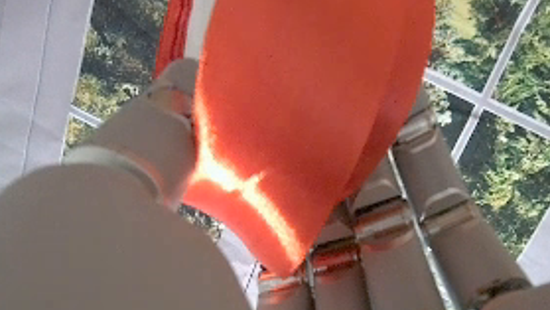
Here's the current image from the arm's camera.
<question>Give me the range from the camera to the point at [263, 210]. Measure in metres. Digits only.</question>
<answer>0.10</answer>
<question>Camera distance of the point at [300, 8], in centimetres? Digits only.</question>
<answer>10</answer>
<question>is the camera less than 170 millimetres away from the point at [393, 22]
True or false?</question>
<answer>true</answer>
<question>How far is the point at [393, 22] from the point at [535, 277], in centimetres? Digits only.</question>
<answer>50</answer>
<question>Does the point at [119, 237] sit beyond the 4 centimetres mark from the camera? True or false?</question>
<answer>true</answer>
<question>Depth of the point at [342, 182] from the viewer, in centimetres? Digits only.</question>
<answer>10</answer>
